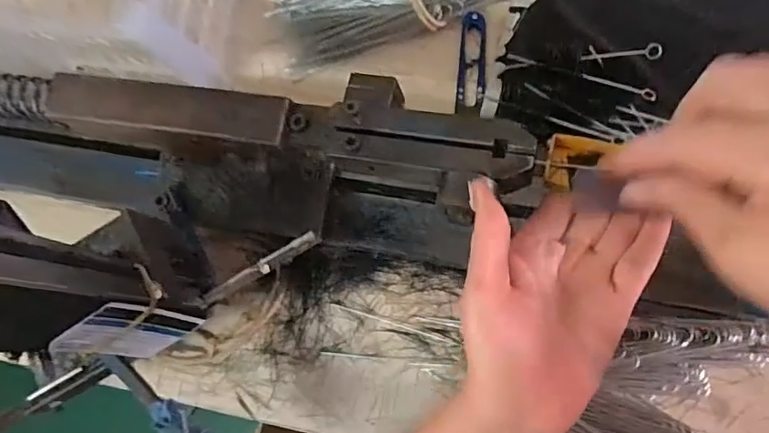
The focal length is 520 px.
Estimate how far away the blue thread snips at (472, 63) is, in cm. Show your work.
Edge pixels: (476, 11), (469, 113)
Actual size ≈ 8.9 cm
Size in pixels = √((476 - 469)² + (113 - 11)²) = 102 px
Depth = focal length · actual size / size in pixels = 520 · 8.9 / 102 = 45.4 cm
